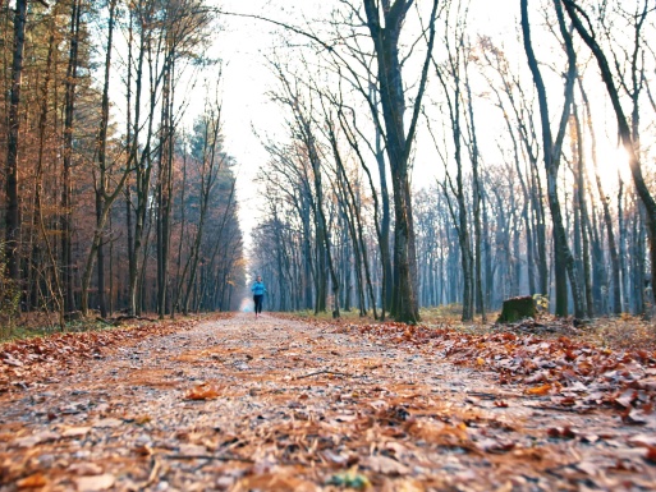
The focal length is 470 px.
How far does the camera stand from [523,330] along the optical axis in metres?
11.1

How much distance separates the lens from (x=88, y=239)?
26.6 meters

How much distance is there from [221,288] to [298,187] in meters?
26.2

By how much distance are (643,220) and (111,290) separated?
29601 millimetres

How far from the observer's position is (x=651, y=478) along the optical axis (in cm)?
211

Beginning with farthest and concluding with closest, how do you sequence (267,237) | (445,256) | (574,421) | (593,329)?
(445,256)
(267,237)
(593,329)
(574,421)

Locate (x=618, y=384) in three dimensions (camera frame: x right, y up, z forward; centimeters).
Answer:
(225, -108, 388)

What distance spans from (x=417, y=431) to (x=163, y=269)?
19801 mm

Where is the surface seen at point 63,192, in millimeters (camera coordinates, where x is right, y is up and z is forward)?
(-9400, 1906, 16140)

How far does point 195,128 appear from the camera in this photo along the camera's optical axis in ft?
134

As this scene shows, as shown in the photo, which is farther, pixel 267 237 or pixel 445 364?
pixel 267 237

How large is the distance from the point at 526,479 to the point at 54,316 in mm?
13214

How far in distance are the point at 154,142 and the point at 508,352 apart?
65.8 ft

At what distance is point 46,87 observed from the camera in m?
10.9

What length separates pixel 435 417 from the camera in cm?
312

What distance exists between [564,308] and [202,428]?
14.9 m

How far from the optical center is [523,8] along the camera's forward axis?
464 inches

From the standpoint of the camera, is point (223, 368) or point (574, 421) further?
point (223, 368)

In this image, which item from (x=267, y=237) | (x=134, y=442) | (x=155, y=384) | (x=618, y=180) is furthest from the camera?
(x=267, y=237)

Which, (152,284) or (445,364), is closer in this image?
(445,364)

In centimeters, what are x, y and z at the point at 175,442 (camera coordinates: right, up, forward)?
(-82, -106, 248)

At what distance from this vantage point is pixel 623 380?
389 cm

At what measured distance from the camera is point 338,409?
331cm
